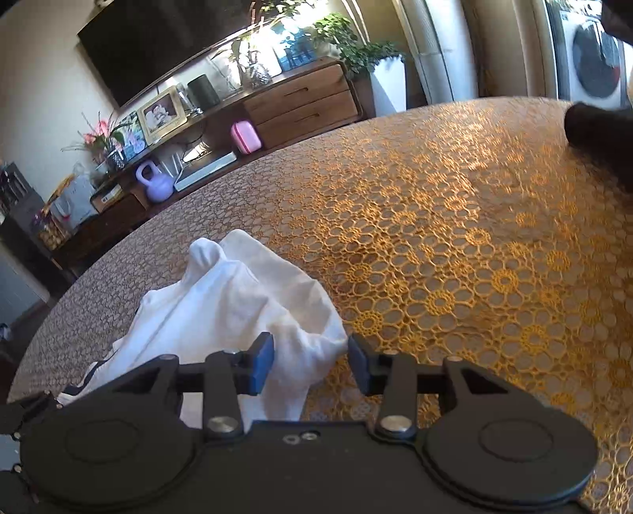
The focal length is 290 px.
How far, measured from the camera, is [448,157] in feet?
0.903

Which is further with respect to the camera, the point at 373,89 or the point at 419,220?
the point at 373,89

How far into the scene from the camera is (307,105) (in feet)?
4.035

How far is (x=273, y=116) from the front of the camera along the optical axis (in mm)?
1254

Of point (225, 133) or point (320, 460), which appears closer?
point (320, 460)

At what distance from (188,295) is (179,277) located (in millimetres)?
128

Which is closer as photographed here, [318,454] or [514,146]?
[318,454]

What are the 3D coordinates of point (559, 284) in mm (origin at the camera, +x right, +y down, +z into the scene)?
(163, 10, 143)

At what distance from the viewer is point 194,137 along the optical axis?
157.3 centimetres

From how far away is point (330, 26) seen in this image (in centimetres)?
104.9

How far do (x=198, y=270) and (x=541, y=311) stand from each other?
0.793 feet

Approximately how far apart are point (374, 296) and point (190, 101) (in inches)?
66.41

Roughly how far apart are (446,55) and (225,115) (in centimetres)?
116.9

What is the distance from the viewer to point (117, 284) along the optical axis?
14.77 inches

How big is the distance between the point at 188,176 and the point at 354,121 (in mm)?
946

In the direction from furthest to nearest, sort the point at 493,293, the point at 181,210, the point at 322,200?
the point at 181,210
the point at 322,200
the point at 493,293

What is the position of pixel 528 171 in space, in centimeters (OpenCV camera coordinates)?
(21.2, -9.6, 21.7)

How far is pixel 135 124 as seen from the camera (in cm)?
140.6

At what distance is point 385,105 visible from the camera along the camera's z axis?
1.250 metres

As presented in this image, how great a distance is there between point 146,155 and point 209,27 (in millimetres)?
789

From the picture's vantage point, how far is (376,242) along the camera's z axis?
0.232m

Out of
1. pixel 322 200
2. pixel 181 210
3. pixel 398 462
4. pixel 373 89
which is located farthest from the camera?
pixel 373 89

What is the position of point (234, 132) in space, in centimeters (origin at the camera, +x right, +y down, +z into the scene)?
(-38.2, -68.0, 130.6)
